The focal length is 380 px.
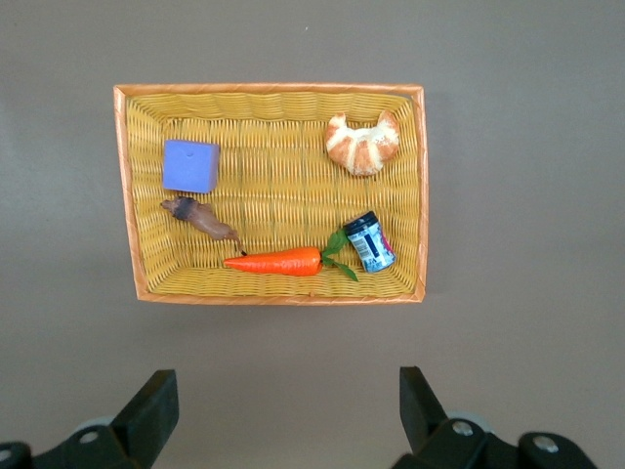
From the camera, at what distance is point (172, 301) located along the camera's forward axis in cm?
50.7

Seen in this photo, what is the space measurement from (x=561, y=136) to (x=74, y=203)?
2.377 feet

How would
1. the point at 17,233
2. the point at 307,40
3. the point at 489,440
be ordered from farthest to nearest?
the point at 17,233, the point at 307,40, the point at 489,440

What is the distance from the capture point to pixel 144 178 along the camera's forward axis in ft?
1.663

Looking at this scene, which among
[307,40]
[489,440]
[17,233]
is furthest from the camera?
[17,233]

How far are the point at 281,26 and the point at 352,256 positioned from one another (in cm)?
34.1

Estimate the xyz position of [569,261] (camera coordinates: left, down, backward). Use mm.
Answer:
(-386, 38, -567)

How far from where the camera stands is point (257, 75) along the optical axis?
0.537 m

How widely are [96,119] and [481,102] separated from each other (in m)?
0.559

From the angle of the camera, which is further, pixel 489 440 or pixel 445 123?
pixel 445 123

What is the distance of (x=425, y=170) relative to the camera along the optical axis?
1.603 ft

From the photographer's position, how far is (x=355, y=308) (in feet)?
1.897

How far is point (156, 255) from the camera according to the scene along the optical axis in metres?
0.530

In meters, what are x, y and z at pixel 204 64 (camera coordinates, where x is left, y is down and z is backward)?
(0.157, -0.244, -0.536)

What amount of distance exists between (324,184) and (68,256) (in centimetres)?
40.5

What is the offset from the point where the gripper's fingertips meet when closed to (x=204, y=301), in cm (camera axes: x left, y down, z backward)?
(13.7, 2.8, -34.5)

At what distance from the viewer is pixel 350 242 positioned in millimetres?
556

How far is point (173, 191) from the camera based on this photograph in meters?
0.545

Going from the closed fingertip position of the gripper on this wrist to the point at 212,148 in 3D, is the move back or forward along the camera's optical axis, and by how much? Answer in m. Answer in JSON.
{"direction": "forward", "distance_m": 0.324}

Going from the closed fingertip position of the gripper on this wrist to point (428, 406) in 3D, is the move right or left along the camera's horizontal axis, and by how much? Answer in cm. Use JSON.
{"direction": "right", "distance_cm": 4.6}

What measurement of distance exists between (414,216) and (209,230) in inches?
10.91

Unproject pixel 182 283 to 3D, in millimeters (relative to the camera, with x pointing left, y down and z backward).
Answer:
(187, 67, -532)

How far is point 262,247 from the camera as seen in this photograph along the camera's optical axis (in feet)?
1.850

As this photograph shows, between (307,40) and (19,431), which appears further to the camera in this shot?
(19,431)

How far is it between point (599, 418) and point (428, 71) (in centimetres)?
60.4

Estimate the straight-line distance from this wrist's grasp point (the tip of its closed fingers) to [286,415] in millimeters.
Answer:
492
